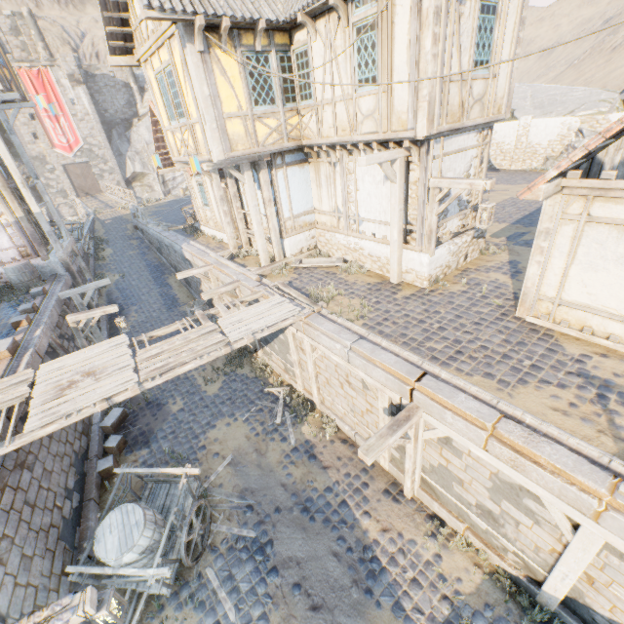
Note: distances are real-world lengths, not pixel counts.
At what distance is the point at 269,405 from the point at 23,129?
47.0 meters

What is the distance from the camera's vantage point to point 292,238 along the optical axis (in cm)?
1183

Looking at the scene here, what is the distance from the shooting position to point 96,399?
6.46 metres

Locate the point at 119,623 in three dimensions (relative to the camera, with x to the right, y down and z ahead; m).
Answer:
(-2.79, 4.51, 4.52)

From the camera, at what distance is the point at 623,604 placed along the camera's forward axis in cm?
439

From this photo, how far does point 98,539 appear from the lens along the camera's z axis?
577cm

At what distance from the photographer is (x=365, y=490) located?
7.68m

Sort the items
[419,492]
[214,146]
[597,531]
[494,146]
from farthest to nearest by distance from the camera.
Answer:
[494,146] > [214,146] > [419,492] > [597,531]

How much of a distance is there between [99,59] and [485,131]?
278ft

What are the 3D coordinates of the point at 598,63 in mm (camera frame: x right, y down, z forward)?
(58442, -50676, 63719)

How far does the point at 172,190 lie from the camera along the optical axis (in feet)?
147

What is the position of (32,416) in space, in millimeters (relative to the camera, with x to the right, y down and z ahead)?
(-5592, 2098, 6246)

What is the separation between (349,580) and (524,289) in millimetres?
7233

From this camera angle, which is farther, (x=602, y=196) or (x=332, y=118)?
(x=332, y=118)

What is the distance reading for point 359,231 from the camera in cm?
1073

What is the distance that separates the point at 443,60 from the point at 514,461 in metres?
7.82

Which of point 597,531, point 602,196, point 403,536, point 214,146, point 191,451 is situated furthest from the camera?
point 191,451

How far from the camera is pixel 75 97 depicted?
37.4m

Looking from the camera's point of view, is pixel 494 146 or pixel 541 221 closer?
pixel 541 221

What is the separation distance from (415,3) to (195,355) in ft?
28.2

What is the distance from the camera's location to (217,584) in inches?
253

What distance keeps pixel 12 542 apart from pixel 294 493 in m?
5.49
